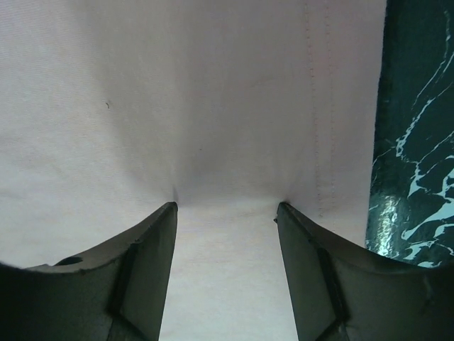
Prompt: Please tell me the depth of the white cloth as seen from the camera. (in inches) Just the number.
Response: 5.0

